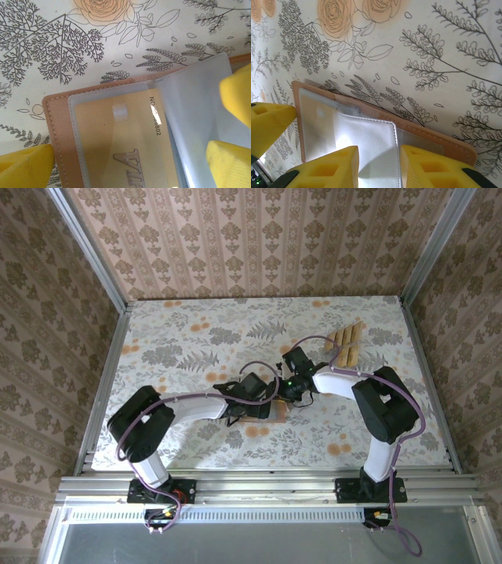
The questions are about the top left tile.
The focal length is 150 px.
The spot at column 146, row 104 lies at roughly 98 millimeters from the camera.
In camera coordinates, the tan credit card at pixel column 117, row 137 has a depth of 97 millimeters.
In this image, the depth of the spot at column 236, row 49 is roughly 111 millimeters.
